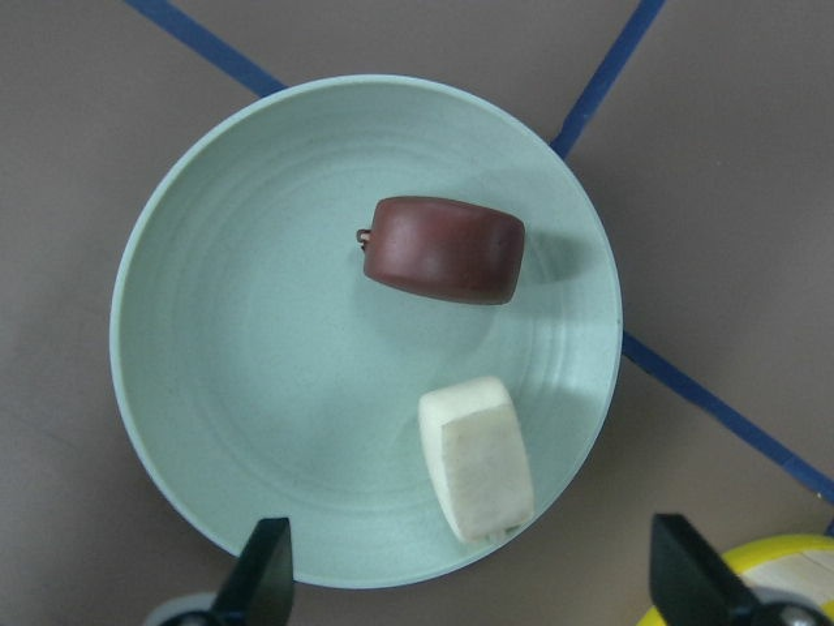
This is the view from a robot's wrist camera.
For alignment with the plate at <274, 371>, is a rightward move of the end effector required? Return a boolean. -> false
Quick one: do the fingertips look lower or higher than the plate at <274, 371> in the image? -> lower
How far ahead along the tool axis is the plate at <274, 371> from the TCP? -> 8.8 cm
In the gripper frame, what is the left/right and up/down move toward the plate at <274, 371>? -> left 7.2 cm, up 2.6 cm
